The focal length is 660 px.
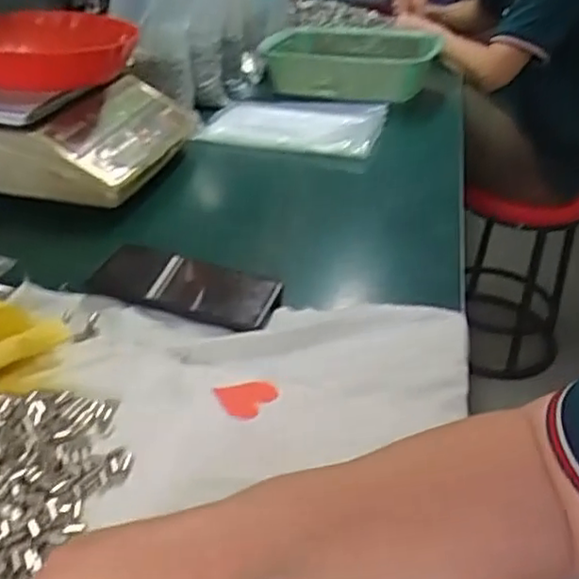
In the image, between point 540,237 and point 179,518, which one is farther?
point 540,237

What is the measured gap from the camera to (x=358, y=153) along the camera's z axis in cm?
89.4

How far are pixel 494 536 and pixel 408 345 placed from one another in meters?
0.226

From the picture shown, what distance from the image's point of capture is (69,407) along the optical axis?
45.4cm

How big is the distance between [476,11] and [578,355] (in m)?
0.913

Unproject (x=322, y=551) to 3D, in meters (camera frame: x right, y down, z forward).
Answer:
(0.015, 0.120, 0.305)

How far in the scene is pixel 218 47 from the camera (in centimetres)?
102.8

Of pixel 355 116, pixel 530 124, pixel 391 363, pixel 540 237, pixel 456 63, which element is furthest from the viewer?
pixel 540 237

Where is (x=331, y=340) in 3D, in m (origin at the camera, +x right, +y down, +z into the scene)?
(0.034, 0.042, 0.541)

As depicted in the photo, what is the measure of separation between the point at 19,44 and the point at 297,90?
18.08 inches

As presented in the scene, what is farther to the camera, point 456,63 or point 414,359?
point 456,63

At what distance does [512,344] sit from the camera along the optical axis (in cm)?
161.7

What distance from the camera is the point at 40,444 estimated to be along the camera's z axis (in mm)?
427

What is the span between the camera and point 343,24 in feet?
4.898

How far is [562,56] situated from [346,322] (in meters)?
1.002

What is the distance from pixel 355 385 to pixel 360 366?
0.022 m

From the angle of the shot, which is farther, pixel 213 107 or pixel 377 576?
pixel 213 107

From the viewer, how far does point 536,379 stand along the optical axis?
1722mm

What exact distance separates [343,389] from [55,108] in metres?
0.453

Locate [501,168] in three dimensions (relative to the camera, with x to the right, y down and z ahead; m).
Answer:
(0.432, -0.247, 1.355)

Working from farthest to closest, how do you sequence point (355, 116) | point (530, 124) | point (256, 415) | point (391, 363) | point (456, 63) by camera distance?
point (530, 124)
point (456, 63)
point (355, 116)
point (391, 363)
point (256, 415)

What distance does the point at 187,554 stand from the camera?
11.00 inches

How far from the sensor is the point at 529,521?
34.2 centimetres
